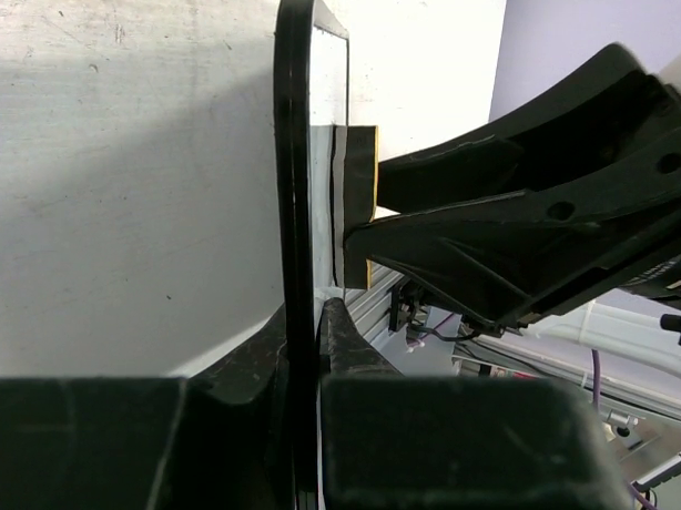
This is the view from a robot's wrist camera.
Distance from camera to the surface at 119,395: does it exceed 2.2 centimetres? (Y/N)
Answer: Y.
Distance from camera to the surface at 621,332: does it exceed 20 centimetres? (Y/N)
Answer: Y.
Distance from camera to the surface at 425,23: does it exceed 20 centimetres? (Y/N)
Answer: Y.
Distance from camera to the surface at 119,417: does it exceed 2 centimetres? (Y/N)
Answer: Y.
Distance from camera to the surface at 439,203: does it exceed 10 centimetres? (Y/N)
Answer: Y.
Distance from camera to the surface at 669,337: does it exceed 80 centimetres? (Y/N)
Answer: N.
